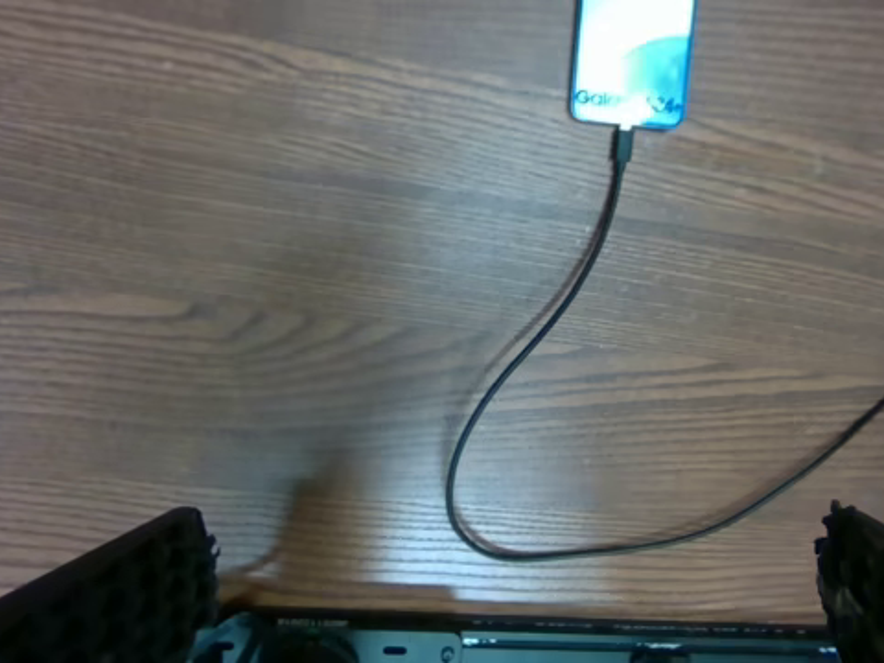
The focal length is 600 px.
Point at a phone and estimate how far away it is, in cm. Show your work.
Position in the image: (636, 34)
Edge pixels: (576, 57), (689, 65)
Size in pixels = sqrt((689 - 576)**2 + (65 - 57)**2) = 113 px
Actual size ~ 7.4 cm
Depth = focal length * actual size / size in pixels = 600 * 7.4 / 113 = 39.3 cm
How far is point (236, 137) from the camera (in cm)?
35.9
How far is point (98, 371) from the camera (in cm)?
37.0
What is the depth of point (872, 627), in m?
0.083
